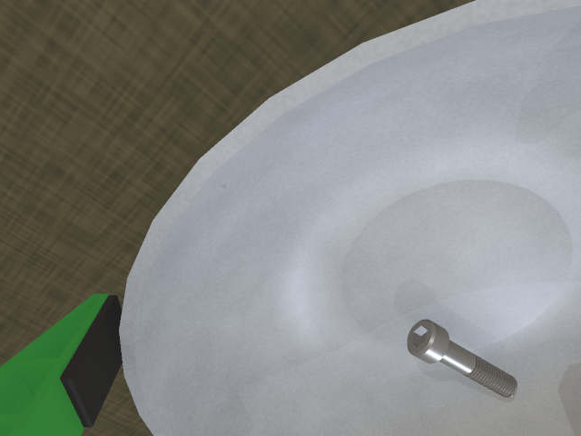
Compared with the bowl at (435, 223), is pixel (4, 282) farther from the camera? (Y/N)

Y

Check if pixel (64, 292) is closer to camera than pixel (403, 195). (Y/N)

N

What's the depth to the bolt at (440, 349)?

around 132 mm

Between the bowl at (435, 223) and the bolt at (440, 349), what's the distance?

around 40 mm

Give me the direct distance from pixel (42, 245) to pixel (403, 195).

around 111 mm

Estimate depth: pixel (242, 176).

around 88 mm

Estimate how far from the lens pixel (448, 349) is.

around 135 mm

